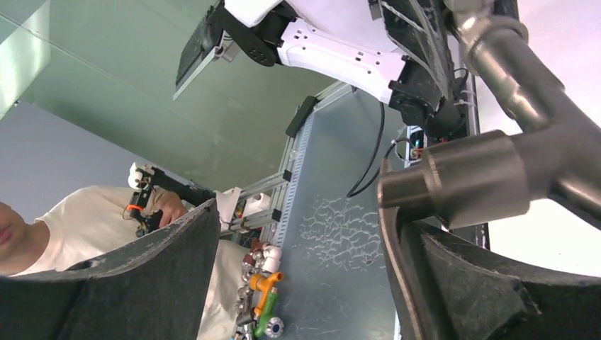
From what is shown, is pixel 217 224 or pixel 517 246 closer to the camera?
pixel 217 224

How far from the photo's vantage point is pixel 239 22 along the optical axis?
462mm

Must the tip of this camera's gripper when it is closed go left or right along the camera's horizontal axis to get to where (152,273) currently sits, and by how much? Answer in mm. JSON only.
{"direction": "left", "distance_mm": 38}

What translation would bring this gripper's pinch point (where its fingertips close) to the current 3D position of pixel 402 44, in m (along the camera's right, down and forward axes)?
(0.067, -0.100, 0.052)

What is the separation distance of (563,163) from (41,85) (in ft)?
6.909

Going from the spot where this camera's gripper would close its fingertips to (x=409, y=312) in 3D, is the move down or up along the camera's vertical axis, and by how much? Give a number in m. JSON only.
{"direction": "down", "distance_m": 0.033}

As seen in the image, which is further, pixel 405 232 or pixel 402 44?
pixel 402 44

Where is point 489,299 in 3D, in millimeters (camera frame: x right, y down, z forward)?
(38, 26, 62)

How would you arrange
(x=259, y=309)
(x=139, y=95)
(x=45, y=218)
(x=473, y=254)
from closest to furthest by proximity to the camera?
1. (x=473, y=254)
2. (x=259, y=309)
3. (x=45, y=218)
4. (x=139, y=95)

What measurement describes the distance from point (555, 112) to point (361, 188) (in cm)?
52.2

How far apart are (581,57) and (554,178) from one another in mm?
464

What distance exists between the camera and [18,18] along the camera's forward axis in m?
1.297

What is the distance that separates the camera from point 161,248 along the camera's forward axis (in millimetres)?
88

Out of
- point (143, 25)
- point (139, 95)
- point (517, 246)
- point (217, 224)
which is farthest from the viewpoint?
point (139, 95)

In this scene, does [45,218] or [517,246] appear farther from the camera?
[45,218]

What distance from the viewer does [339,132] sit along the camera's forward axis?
785 millimetres

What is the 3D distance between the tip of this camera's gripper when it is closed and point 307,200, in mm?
603

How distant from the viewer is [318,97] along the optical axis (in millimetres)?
978

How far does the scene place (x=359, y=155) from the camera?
67.7 cm

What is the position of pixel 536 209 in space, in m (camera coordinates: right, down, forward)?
(0.284, 0.048, 0.368)

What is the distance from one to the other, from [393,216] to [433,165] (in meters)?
0.024

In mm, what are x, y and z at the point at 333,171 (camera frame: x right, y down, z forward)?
(72, 4, 725)

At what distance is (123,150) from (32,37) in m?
0.677

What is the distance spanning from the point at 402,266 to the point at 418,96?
0.368m

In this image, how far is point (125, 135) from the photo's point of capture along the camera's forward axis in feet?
5.956

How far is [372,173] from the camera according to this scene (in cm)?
61.6

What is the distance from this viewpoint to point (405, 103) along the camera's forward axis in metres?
0.447
